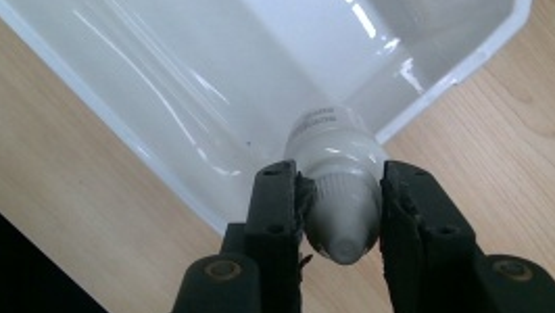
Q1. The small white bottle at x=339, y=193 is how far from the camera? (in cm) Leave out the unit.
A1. 10.0

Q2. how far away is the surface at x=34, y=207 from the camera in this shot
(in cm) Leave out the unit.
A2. 34.8

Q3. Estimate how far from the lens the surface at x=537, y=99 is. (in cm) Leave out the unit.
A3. 31.8

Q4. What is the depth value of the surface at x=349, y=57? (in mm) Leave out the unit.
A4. 318

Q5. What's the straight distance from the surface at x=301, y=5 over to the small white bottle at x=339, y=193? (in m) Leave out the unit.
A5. 0.240

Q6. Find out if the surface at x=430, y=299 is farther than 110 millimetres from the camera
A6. no

